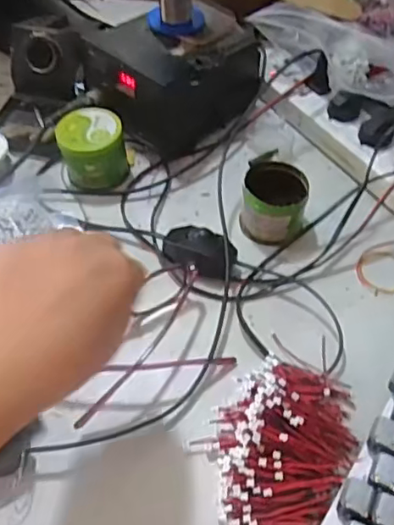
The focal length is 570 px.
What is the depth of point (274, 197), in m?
0.474
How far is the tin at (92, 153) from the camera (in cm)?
52.6
